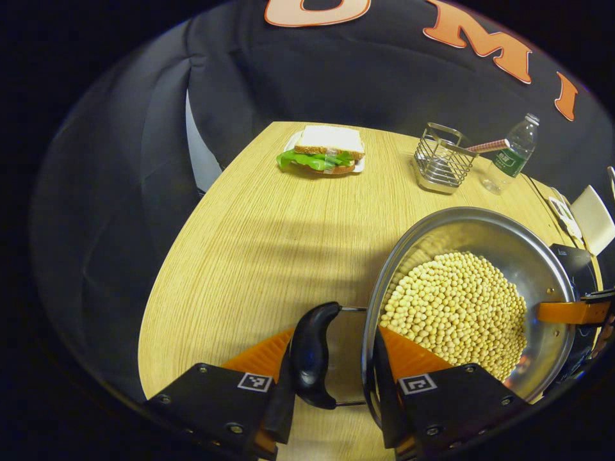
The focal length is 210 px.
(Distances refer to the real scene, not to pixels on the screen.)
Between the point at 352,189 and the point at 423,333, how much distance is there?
0.736ft

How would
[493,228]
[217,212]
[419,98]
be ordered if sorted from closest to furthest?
[493,228] < [217,212] < [419,98]

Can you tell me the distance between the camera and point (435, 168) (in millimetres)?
249

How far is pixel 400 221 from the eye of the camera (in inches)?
9.39

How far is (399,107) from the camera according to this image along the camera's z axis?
1.317 ft

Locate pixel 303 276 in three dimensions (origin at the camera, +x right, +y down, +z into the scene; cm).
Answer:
(-0.4, 5.2, 19.9)

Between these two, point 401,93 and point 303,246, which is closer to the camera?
point 303,246

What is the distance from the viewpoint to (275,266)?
209 millimetres

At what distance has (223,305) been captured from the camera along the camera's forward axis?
18.1 centimetres

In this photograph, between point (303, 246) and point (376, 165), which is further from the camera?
point (376, 165)

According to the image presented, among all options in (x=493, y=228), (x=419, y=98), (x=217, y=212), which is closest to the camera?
(x=493, y=228)

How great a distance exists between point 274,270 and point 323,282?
0.05 meters

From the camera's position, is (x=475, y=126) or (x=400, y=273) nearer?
(x=400, y=273)

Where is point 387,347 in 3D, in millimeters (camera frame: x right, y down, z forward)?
(43, 77, 92)

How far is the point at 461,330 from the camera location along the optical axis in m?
0.13

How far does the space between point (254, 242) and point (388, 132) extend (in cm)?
44.9

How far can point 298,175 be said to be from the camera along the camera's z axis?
30.6cm

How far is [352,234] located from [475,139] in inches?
21.45

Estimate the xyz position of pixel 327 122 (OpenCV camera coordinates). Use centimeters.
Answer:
(4.7, -34.6, 50.3)

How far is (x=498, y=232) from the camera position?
0.15 metres

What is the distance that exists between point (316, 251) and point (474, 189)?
0.33m

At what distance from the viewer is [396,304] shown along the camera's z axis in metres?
0.15

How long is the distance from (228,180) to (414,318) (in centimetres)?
32.6
